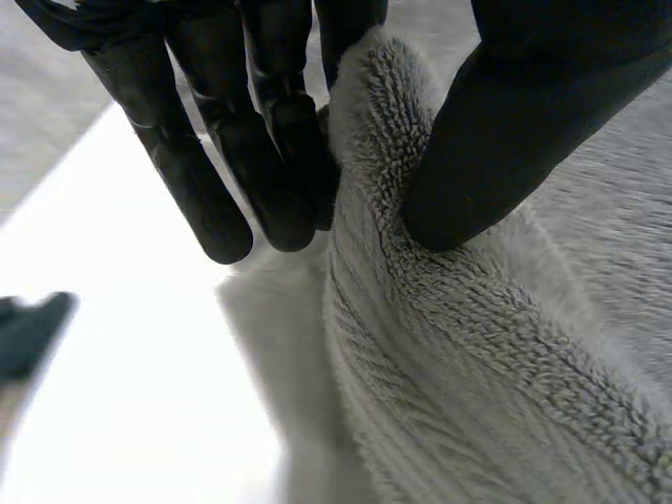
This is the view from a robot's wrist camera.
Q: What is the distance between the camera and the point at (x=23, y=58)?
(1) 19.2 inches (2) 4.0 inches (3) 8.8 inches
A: 1
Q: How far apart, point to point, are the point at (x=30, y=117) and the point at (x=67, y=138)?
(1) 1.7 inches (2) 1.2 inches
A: 1
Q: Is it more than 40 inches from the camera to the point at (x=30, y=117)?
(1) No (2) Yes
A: 1
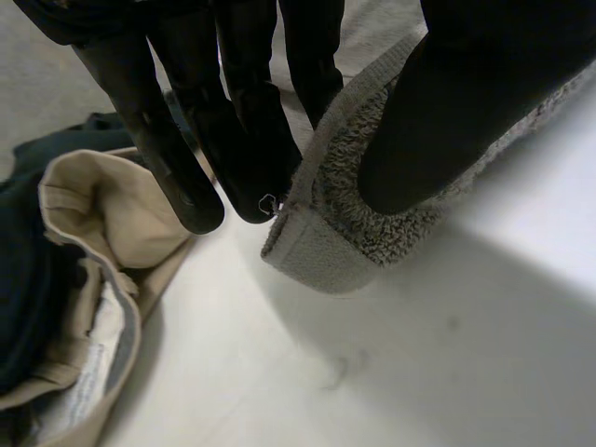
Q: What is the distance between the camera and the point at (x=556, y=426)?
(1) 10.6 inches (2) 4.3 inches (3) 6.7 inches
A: 2
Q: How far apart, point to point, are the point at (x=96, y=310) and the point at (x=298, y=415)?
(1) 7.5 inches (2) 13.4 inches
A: 1
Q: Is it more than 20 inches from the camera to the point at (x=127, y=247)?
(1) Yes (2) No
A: 2
